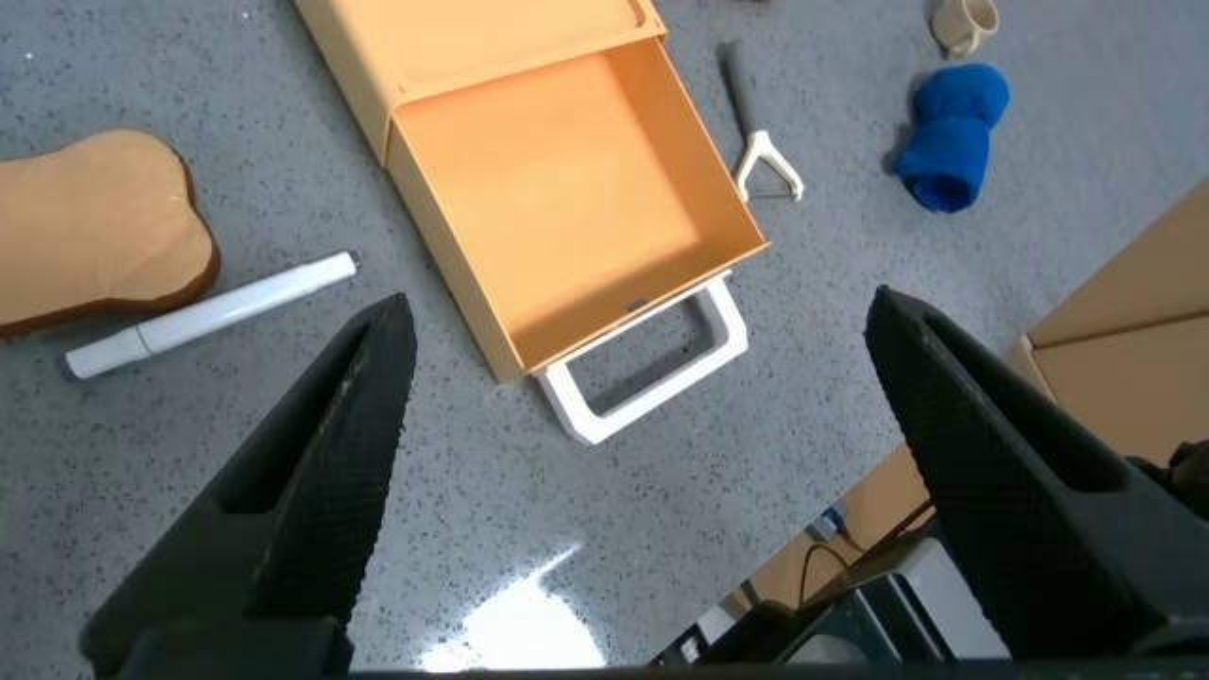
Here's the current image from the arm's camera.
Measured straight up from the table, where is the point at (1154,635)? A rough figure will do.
33 cm.
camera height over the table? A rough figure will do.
37 cm.
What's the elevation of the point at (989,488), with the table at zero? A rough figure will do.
32 cm.
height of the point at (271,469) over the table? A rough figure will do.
28 cm.
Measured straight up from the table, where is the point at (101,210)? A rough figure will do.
2 cm.
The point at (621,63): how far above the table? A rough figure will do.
3 cm.
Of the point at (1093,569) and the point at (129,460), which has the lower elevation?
The point at (129,460).
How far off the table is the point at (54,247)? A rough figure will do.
2 cm.
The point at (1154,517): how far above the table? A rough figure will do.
33 cm.
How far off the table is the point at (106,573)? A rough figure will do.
0 cm.
